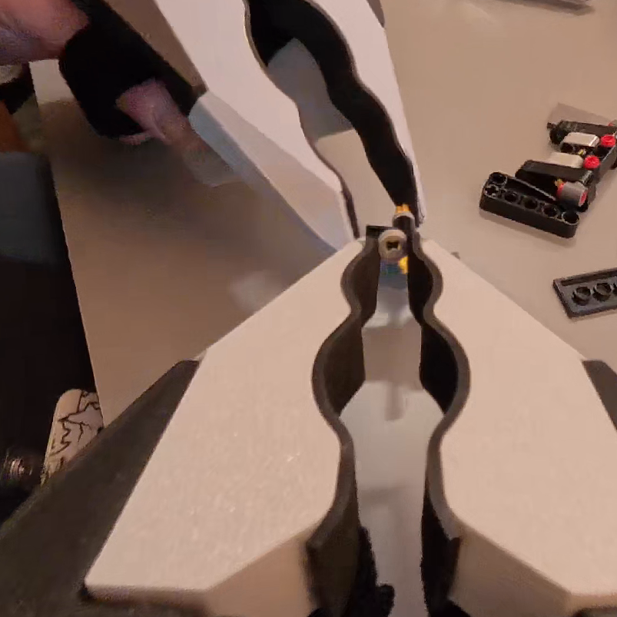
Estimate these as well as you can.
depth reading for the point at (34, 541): 7 centimetres.
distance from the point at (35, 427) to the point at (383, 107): 19 centimetres.
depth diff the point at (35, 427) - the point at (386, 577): 11 centimetres.
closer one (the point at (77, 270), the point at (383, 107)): The point at (383, 107).
